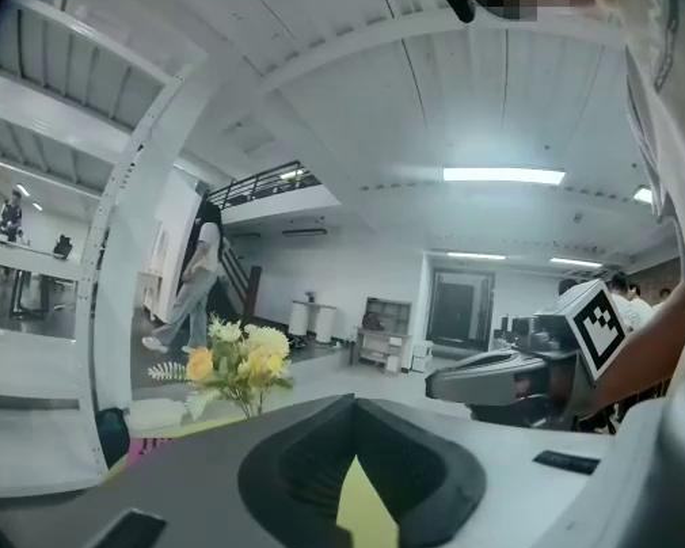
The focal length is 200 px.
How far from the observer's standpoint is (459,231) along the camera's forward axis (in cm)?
372.8

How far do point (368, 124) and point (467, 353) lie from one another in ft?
19.177

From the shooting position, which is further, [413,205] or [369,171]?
[413,205]

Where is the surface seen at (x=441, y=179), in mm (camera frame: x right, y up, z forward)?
(1296, 1283, 2443)

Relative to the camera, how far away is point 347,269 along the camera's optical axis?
4.355m

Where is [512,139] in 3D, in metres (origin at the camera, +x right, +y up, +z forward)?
(1.632, 1.385, 1.455)

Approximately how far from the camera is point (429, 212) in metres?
3.345

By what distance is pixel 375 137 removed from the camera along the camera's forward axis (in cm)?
204.5

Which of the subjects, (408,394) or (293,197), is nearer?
(408,394)

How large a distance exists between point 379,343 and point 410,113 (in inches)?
138.25

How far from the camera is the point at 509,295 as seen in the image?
4604 mm

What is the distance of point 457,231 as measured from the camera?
3772 mm

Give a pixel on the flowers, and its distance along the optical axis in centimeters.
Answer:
(239, 357), 26.9 centimeters

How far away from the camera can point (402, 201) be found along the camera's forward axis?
3228 millimetres

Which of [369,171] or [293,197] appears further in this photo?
[293,197]

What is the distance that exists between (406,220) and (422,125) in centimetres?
220.5

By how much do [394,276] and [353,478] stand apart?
3725 millimetres

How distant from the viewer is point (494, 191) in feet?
7.587
